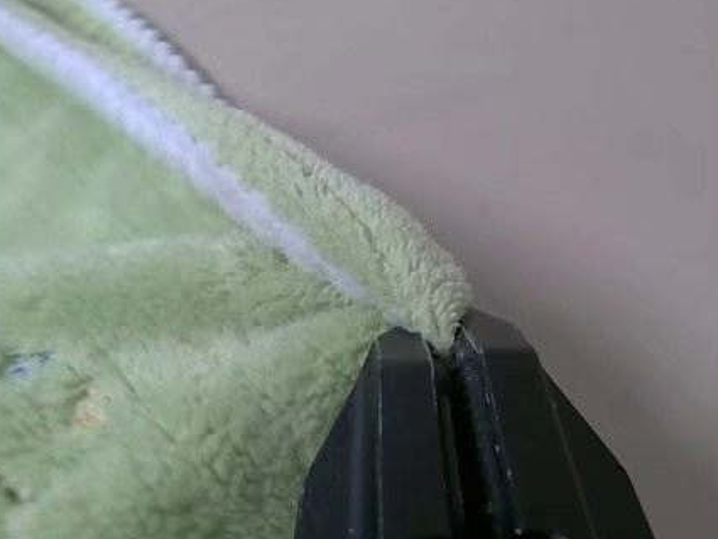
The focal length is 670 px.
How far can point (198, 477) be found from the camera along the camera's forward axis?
86mm

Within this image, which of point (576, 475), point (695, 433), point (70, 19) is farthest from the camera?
point (70, 19)

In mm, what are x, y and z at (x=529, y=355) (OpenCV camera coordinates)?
(19, 10, 75)

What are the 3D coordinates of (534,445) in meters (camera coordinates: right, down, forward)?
(0.017, 0.017, 0.063)

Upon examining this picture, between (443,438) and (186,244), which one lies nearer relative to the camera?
(443,438)

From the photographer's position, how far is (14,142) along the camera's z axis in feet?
0.51

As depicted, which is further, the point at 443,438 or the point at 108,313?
the point at 108,313

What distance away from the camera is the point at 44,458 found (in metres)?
0.10

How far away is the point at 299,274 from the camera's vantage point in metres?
0.10

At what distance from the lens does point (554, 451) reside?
0.06 meters

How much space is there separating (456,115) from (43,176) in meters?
0.09

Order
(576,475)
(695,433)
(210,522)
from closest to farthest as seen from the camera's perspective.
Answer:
(576,475), (210,522), (695,433)

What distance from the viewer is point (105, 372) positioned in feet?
0.35

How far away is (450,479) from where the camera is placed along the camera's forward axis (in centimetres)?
6.8

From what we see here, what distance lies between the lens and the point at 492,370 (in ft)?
0.24

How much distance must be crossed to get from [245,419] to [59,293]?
2.00 inches

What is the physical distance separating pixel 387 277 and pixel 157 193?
55 millimetres

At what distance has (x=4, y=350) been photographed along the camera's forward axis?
4.59 inches

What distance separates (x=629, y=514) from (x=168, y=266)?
0.261 ft

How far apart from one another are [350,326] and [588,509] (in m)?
0.04

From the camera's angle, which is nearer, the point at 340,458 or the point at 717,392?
the point at 340,458

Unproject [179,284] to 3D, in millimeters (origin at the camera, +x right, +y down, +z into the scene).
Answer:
(-29, 3, 109)
